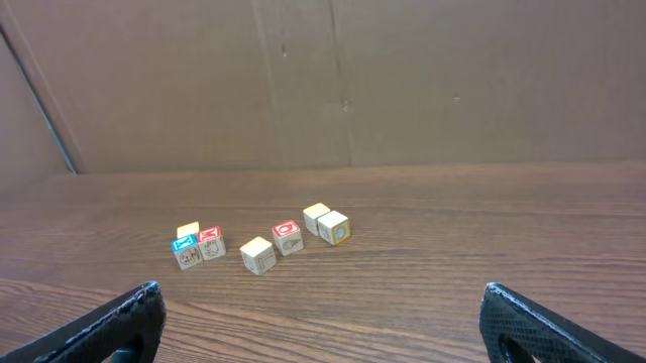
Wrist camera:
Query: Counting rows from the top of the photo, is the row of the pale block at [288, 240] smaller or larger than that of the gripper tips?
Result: smaller
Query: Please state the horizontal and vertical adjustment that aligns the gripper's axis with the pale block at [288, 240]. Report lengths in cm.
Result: 4.3 centimetres to the left; 17.2 centimetres down
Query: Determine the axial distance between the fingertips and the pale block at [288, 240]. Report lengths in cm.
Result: 27.6 centimetres
